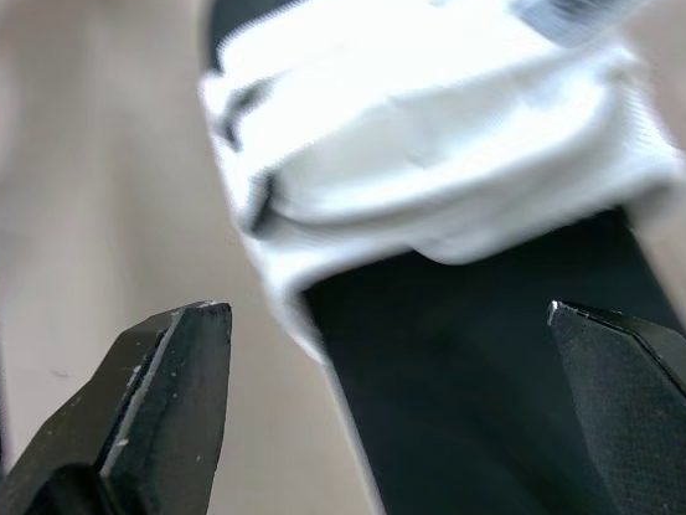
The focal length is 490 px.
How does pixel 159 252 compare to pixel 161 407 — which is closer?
pixel 161 407

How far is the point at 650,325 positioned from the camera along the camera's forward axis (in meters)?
0.076

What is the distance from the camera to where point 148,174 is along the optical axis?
7.07 inches

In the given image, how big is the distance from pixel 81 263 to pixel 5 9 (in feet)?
0.584

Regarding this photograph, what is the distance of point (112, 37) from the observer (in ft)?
0.710

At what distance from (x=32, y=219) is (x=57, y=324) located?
0.168 feet

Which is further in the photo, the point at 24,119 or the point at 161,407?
the point at 24,119

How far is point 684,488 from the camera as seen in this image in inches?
2.38

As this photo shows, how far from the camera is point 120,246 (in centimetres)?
17.2

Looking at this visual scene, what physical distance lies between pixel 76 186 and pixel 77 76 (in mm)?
59

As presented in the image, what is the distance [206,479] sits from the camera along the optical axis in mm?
75

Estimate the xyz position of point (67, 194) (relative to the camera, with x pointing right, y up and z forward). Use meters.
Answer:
(-0.109, 0.025, 0.192)

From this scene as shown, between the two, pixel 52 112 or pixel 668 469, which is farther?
pixel 52 112

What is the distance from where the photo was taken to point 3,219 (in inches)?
7.86

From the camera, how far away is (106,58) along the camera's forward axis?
8.36 inches

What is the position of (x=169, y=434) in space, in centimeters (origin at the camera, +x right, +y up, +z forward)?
(-2.3, -2.3, 6.3)

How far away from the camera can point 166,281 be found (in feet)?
0.522

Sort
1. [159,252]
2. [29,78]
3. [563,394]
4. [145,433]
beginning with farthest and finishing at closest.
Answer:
[29,78] → [159,252] → [563,394] → [145,433]

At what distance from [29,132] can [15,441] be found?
13.4cm

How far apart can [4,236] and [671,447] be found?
22.7 centimetres

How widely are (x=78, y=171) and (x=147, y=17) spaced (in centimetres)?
7.5

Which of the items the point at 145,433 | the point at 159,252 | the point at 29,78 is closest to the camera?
the point at 145,433

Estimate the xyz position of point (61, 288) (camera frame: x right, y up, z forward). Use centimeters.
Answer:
(-10.3, -1.1, 17.5)
